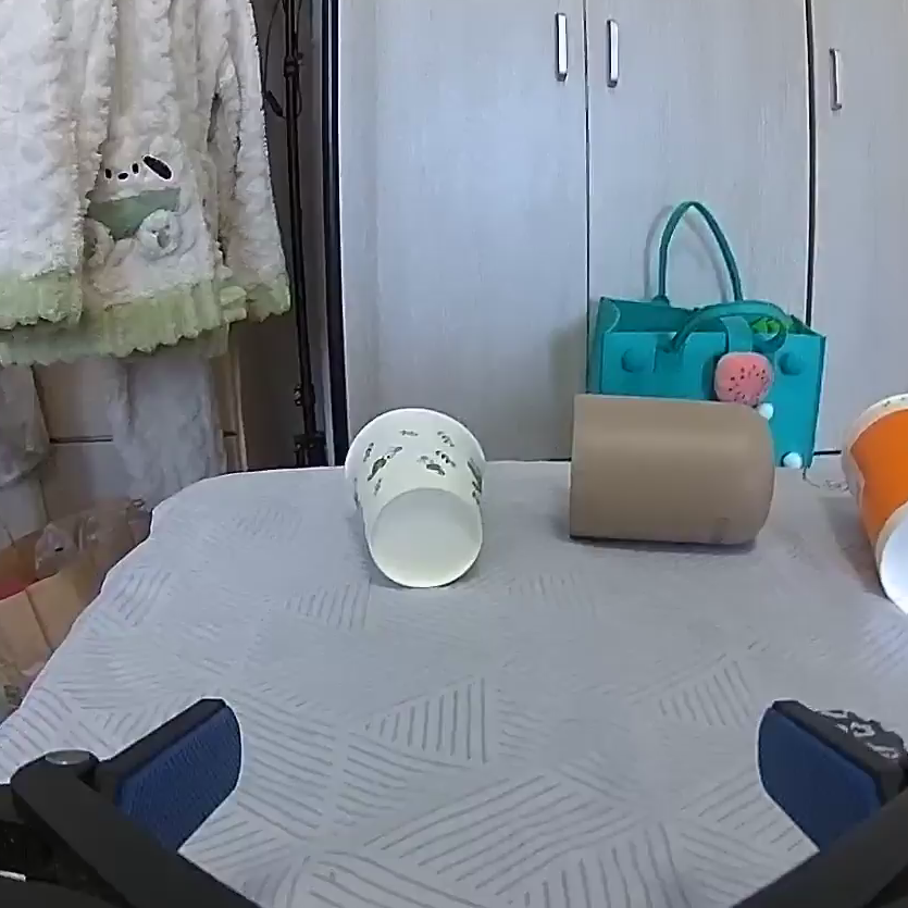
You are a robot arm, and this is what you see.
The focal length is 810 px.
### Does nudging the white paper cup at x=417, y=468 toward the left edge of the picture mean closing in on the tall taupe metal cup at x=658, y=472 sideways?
no

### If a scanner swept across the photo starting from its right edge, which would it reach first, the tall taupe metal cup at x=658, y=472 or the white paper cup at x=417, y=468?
the tall taupe metal cup

